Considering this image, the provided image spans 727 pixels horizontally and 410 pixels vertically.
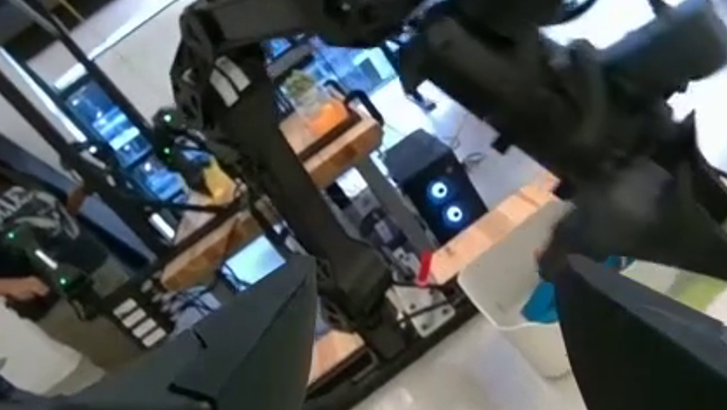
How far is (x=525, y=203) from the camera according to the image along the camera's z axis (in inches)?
31.45

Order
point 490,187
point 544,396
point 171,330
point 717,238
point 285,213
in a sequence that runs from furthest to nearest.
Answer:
point 490,187 → point 171,330 → point 285,213 → point 544,396 → point 717,238

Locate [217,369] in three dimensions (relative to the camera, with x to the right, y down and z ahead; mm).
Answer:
(-17, 19, 66)

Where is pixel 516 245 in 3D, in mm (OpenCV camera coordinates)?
(168, 43, 614)

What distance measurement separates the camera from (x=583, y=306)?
9.3 cm

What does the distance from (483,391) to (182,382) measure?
0.557 metres

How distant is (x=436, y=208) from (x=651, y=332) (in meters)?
2.158

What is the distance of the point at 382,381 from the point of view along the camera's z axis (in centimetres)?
68.0

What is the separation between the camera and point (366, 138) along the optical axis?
5.494ft

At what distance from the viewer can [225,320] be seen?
3.12 inches

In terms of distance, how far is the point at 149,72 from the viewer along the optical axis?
439.0cm

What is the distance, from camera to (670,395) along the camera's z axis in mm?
70

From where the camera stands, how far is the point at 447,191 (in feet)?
7.244

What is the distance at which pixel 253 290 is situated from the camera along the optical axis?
0.090 m

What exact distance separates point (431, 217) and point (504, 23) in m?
1.974

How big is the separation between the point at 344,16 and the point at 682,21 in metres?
0.169

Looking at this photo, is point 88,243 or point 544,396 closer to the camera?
point 544,396

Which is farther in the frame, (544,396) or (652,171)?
(544,396)

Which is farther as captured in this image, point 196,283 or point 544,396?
point 196,283

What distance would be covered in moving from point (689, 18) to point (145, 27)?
15.153 ft

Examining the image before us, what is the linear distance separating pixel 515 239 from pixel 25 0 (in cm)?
253.2

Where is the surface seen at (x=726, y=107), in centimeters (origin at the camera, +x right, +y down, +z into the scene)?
(138.7, -37.3, 207.6)

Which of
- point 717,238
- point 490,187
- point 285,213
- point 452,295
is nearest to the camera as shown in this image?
point 717,238
